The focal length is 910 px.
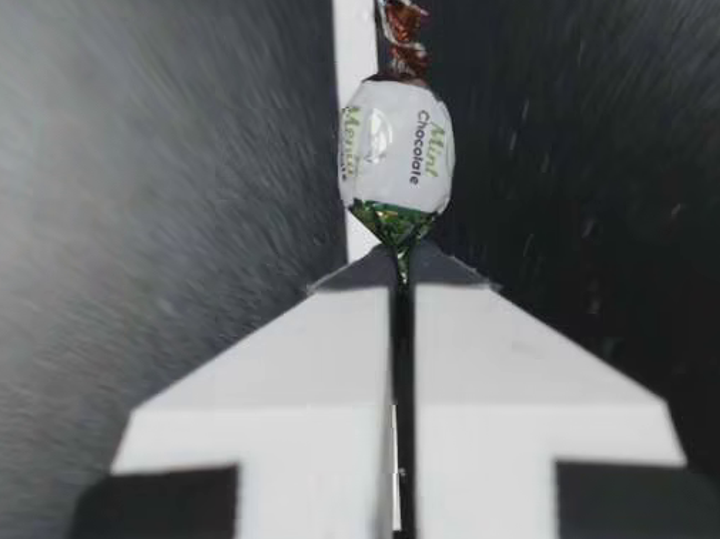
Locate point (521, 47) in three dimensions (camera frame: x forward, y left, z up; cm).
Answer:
(20.2, -3.6, 5.0)

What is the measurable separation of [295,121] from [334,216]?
0.02 metres

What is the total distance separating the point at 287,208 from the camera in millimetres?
212

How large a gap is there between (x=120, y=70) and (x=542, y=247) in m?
0.11

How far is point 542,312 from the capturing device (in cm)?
20.9

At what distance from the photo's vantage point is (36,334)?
8.55 inches

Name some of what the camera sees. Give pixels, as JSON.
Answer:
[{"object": "brown twist", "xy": [401, 22]}, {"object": "green twist", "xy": [395, 228]}]

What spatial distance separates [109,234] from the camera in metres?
0.21

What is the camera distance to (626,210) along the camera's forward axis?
0.675ft

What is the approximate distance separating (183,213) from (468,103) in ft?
0.23

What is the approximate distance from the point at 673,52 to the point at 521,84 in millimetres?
34

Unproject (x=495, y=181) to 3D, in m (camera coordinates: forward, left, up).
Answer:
(0.208, -0.031, 0.020)

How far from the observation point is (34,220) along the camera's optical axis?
21.6 centimetres

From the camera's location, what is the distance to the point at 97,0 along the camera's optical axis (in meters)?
0.21

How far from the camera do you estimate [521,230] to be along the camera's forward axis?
208 millimetres
